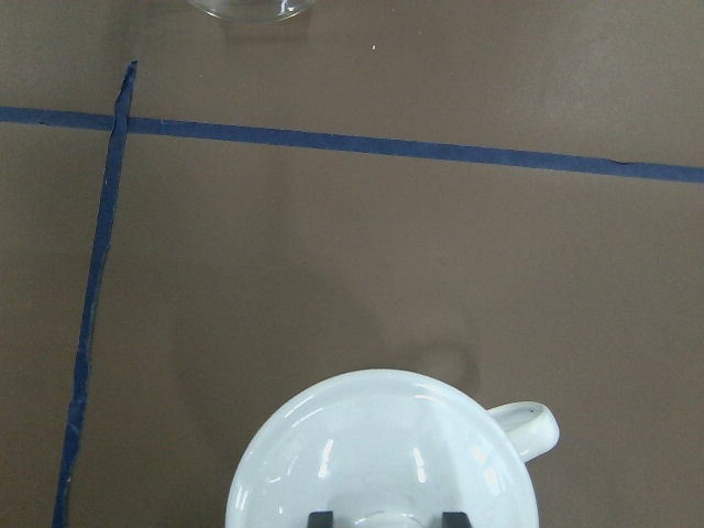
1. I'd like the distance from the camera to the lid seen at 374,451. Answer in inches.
7.4 in.
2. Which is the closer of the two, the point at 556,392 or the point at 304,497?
The point at 304,497.
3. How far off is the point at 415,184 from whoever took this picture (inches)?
11.9 in.
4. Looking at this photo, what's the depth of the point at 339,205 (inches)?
11.8 in.
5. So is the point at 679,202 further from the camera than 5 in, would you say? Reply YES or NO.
YES.
